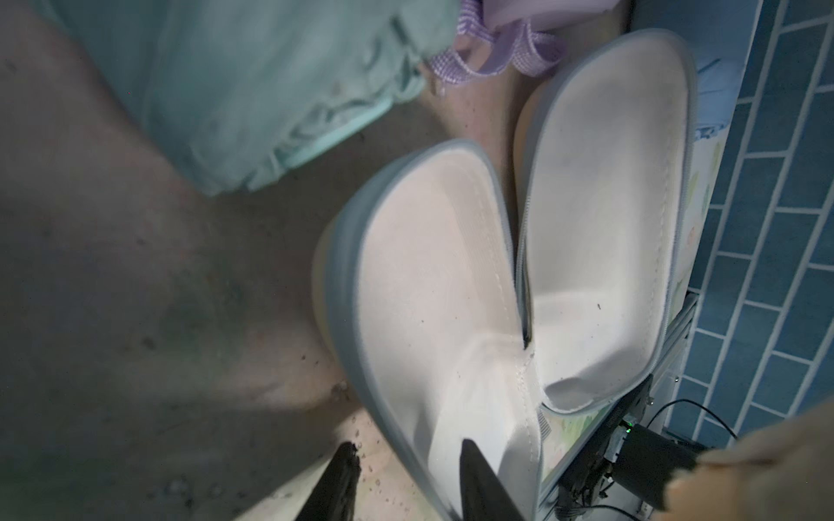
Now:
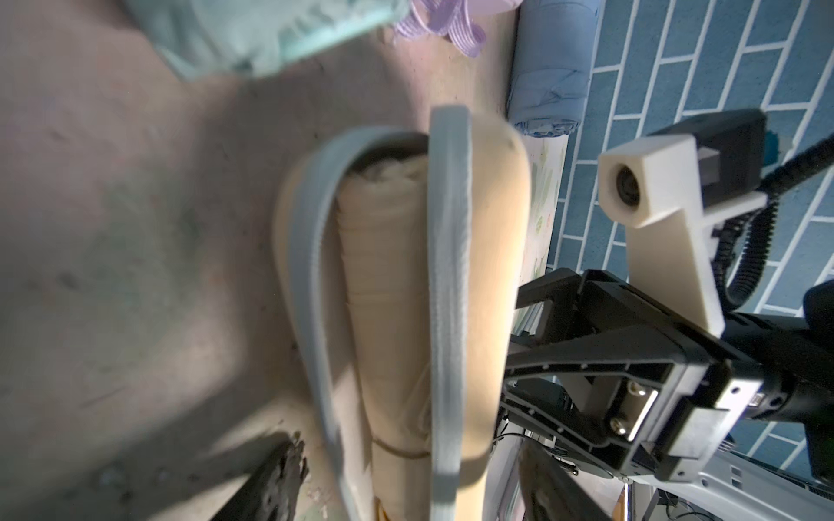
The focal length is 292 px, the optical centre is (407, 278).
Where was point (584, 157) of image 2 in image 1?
[758, 148]
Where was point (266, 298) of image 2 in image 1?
[306, 349]
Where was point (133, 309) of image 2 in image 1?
[194, 361]
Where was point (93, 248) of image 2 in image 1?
[165, 318]
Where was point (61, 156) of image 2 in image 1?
[144, 255]
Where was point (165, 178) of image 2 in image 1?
[218, 259]
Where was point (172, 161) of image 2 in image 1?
[223, 245]
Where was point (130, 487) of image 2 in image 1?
[193, 495]
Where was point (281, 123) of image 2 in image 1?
[319, 196]
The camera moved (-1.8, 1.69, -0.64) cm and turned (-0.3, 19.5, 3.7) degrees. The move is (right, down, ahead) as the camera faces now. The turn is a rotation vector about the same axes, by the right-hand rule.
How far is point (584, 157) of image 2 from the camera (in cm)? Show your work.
Same point in image 1: (758, 148)
Lens distortion: small
With the camera's turn undone = (758, 148) rotated by (0.3, -19.5, -3.7) degrees = (575, 165)
Parallax in x = 575 - 584 = -9 px, too small to triangulate
Depth ~ 49.9 cm
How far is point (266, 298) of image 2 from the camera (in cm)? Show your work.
Same point in image 1: (306, 349)
Lens distortion: small
With the camera's turn undone = (306, 349) rotated by (0.3, -19.5, -3.7) degrees = (181, 373)
Parallax in x = 181 - 266 = -85 px
Pixels from centre = 181 - 407 = -226 px
Depth = (focal length * move right - pixels from centre * move ahead) / parallax = (292 * (-1.8) - (-226) * (-0.64)) / (-85) = (-525.6 - 144.64) / (-85) = -670.24 / (-85) = 7.9 cm
